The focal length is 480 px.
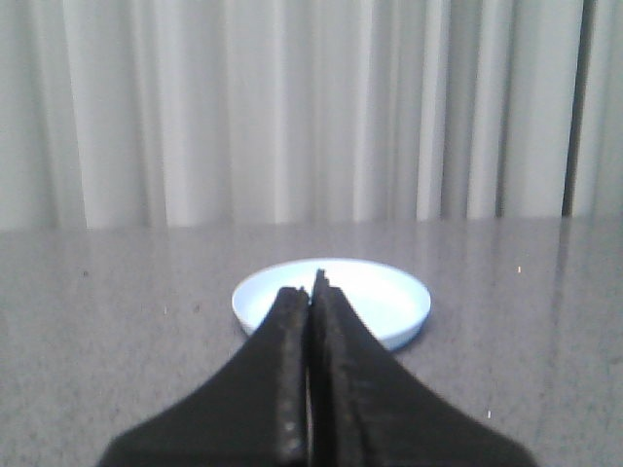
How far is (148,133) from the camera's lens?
0.761m

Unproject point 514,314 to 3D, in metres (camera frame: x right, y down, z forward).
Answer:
(0.188, 0.096, 0.447)

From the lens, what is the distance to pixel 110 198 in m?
0.771

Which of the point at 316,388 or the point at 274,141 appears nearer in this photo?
the point at 316,388

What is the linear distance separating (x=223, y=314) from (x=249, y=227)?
33.1 centimetres

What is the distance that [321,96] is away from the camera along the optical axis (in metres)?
0.760

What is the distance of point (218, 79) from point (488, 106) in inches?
16.84

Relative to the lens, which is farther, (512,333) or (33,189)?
(33,189)

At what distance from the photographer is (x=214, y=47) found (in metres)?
0.732

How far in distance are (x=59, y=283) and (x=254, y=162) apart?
33.9cm

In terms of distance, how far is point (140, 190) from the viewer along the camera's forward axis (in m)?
0.783

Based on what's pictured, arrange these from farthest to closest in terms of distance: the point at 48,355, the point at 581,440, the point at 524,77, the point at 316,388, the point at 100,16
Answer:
the point at 524,77 → the point at 100,16 → the point at 48,355 → the point at 581,440 → the point at 316,388

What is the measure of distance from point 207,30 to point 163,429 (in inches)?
29.15

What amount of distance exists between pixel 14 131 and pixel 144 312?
1.526 ft

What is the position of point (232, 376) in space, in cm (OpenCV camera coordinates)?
(-1.3, 2.6, 7.7)

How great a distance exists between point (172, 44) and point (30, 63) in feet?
0.736

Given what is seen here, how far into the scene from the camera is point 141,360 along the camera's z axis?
14.93 inches

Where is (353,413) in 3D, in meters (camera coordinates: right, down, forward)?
(0.006, 0.029, 0.069)

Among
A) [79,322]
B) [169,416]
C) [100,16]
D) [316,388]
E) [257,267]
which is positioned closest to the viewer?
[169,416]

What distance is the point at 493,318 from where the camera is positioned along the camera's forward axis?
17.31 inches

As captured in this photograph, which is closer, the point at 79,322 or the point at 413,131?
the point at 79,322

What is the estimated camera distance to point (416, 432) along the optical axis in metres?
0.063

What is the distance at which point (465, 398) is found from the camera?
12.83 inches
